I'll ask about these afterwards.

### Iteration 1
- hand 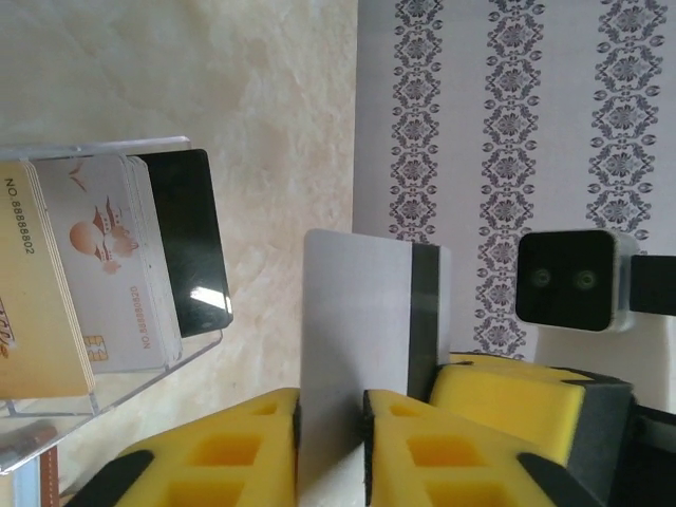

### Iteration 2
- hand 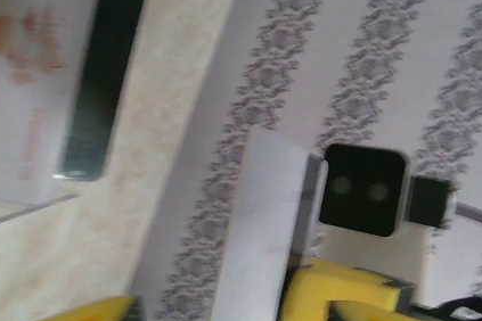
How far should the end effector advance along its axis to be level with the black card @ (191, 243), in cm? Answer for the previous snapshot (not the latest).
Roughly 10.1 cm

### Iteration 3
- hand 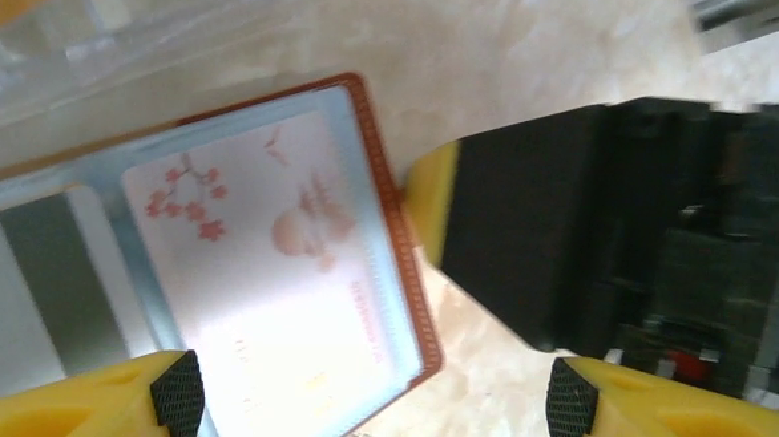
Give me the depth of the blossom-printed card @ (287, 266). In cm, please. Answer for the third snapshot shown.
Roughly 14.2 cm

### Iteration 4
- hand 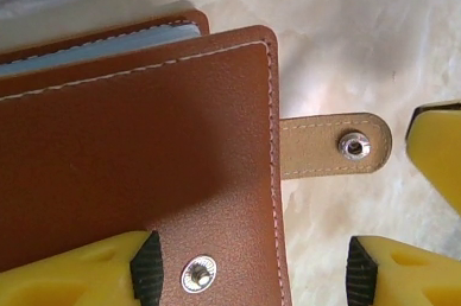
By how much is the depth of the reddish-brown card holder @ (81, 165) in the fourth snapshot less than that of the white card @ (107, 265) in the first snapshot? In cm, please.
7.5 cm
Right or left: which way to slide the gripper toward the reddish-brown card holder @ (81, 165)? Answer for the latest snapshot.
Left
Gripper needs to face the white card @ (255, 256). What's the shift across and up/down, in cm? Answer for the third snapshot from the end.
Right 0.5 cm, up 0.1 cm
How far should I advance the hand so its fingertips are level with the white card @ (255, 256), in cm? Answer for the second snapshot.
Roughly 1.9 cm
